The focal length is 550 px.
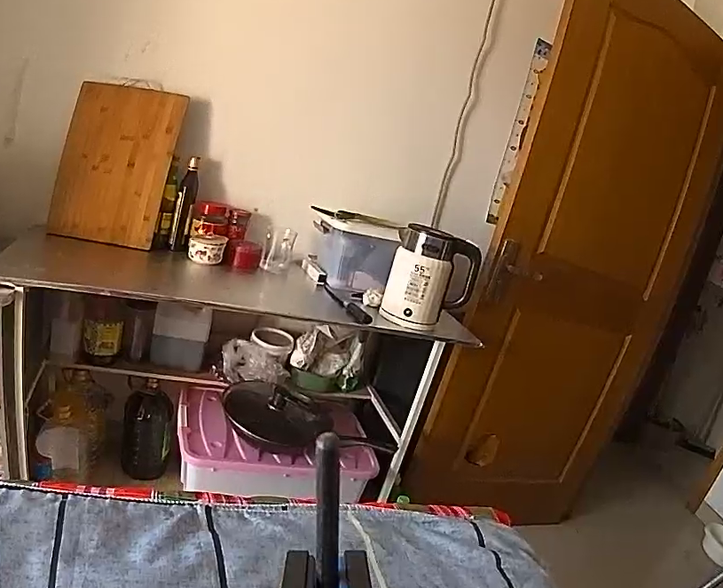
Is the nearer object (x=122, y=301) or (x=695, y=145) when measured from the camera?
(x=122, y=301)

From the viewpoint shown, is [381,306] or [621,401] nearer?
[381,306]

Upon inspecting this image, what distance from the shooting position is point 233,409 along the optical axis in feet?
4.413

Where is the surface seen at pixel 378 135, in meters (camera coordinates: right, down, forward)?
(0.054, -0.488, 1.622)

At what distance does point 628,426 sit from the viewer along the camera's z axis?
3.057 m

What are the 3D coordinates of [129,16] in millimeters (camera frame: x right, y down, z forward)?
(-613, -818, 1294)

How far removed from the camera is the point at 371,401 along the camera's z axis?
1.666 m

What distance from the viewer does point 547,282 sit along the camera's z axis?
5.002 ft

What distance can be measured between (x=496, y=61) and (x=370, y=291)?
90.3 centimetres

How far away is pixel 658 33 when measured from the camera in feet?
4.449

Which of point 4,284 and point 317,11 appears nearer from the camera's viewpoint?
point 4,284

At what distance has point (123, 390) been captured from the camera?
5.045ft

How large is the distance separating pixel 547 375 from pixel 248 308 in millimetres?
987

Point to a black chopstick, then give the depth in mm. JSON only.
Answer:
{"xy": [326, 488], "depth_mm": 105}

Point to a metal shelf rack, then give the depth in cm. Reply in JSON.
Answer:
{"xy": [204, 280], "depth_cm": 129.7}

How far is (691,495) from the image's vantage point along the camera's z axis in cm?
262.3

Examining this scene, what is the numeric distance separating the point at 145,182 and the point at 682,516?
288.3cm

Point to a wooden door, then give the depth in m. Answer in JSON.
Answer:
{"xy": [585, 249], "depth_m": 1.531}

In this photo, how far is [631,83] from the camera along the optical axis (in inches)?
54.60

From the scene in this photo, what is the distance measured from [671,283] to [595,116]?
2.232 ft
